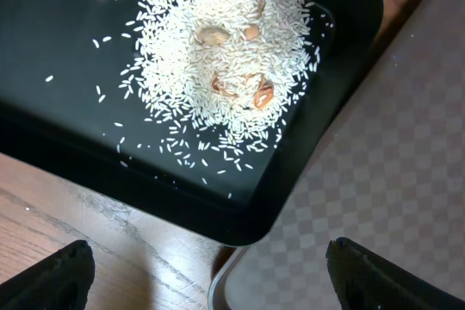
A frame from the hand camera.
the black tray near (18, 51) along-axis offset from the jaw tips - 138 millimeters
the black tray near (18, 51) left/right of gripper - Left
